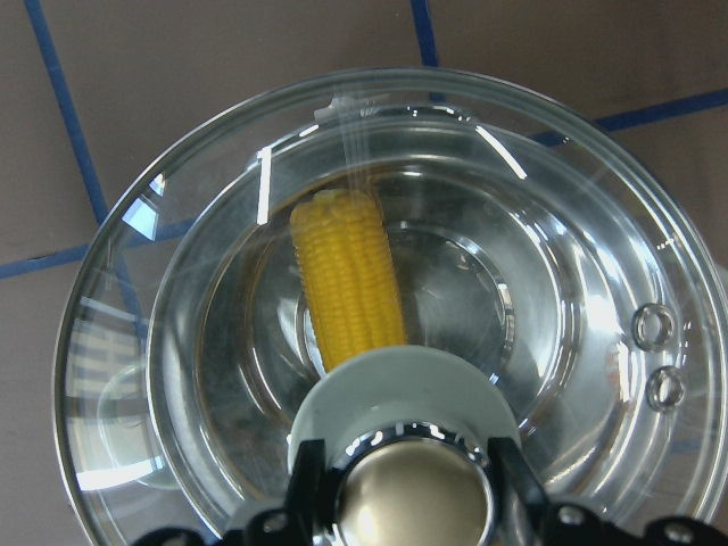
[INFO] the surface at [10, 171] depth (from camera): 0.360 meters
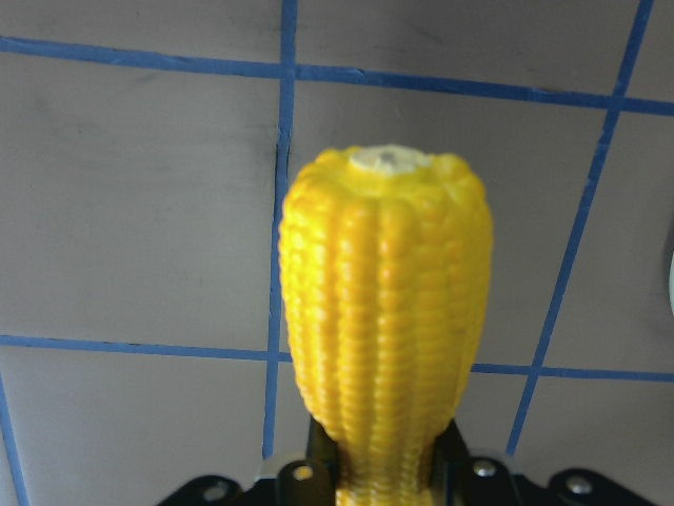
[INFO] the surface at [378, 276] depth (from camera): 0.101 meters
